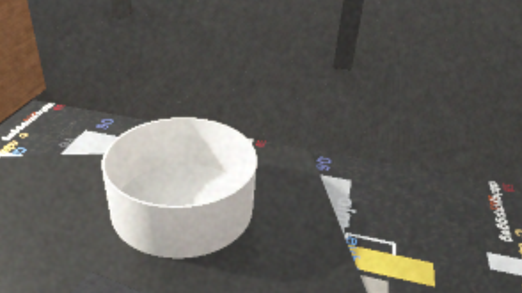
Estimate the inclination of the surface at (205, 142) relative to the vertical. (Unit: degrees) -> 1°.
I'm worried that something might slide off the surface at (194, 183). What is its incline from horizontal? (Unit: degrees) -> 0°.
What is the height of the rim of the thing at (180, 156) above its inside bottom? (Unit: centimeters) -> 6 centimeters.
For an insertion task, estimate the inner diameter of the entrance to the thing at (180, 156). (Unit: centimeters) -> 14 centimeters.
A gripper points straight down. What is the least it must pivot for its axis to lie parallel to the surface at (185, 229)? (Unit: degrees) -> 1°.
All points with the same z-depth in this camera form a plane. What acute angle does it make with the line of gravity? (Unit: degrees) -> 34°.
